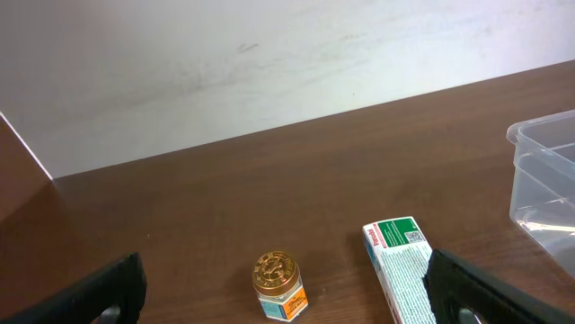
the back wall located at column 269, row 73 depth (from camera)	583 mm
